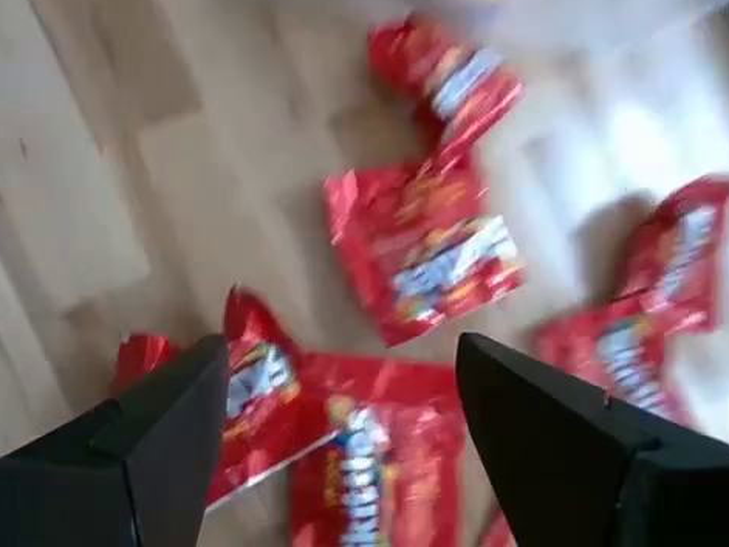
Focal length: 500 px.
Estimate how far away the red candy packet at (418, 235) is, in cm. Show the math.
True size ≈ 6.6 cm
Edges: (388, 168), (456, 316)
Size in pixels = sqrt((456 - 388)^2 + (316 - 168)^2) = 163 px
Depth = focal length * true size / size in pixels = 500 * 6.6 / 163 = 20.2 cm
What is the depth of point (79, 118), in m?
0.177
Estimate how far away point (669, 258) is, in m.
0.238
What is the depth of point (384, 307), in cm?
19.7
